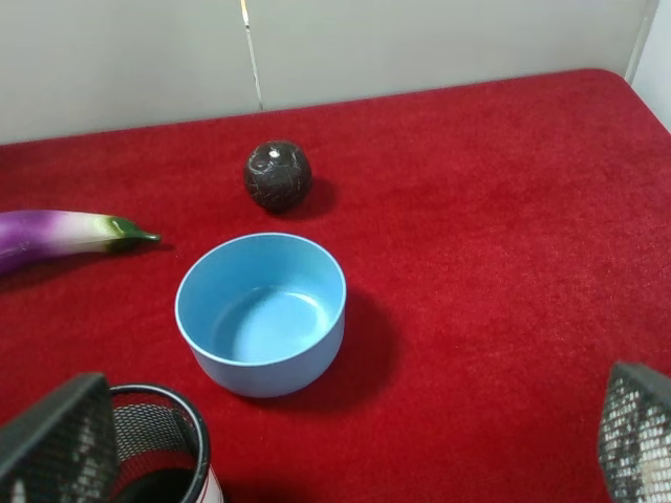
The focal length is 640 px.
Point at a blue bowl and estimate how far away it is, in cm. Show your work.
Position in the image: (259, 304)
Opposite edges: (260, 234), (260, 396)
Apparent size = 396 − 234 = 162 px
True size ≈ 11.6 cm
Distance = focal length × true size ÷ apparent size = 640 × 11.6 ÷ 162 = 45.8 cm
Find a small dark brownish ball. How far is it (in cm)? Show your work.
Position in the image: (278, 173)
Opposite edges: (262, 145), (293, 207)
Apparent size = √((293 − 262)² + (207 − 145)²) = 69 px
True size ≈ 5.7 cm
Distance = focal length × true size ÷ apparent size = 640 × 5.7 ÷ 69 = 52.9 cm
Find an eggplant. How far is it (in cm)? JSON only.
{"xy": [34, 235], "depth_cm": 50.1}
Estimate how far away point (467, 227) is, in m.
0.53
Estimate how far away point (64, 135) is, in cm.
66.3
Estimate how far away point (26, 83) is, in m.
0.62
